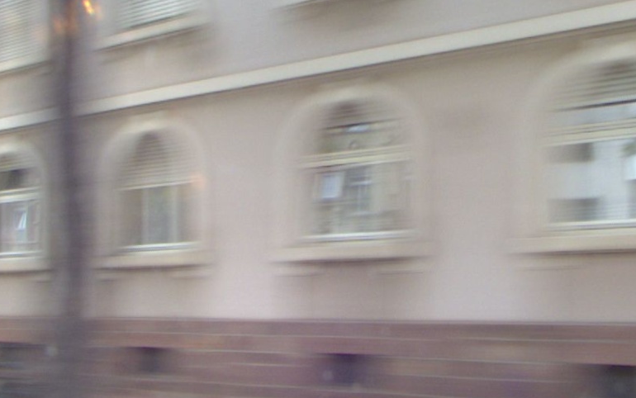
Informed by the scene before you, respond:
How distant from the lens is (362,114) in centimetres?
978

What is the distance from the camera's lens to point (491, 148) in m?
8.76

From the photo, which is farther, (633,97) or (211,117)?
(211,117)

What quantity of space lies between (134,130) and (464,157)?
15.9ft

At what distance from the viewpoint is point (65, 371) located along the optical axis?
18.6ft

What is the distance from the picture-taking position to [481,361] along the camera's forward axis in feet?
27.9

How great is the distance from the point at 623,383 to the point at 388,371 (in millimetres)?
2480

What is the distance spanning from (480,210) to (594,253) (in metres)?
1.27

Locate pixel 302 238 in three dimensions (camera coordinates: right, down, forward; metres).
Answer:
(-0.18, 0.46, 9.84)

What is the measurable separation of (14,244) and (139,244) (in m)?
2.53

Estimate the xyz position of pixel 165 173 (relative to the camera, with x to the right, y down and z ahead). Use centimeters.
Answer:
(-210, -33, 1127)

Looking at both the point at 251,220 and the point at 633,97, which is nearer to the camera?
the point at 633,97

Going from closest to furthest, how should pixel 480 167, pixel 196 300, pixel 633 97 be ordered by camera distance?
pixel 633 97 → pixel 480 167 → pixel 196 300

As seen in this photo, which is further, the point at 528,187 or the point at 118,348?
the point at 118,348

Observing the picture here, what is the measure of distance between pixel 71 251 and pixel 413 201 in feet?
14.5

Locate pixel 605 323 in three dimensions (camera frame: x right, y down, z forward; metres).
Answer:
(2.84, 1.18, 7.98)

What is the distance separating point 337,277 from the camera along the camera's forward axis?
9582 millimetres

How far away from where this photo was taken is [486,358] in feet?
27.7

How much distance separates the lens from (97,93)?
6197 millimetres

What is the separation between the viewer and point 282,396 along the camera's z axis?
969 cm

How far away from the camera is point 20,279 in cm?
1252

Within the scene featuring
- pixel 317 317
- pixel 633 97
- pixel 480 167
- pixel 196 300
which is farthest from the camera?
pixel 196 300

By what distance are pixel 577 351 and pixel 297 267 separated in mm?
3451
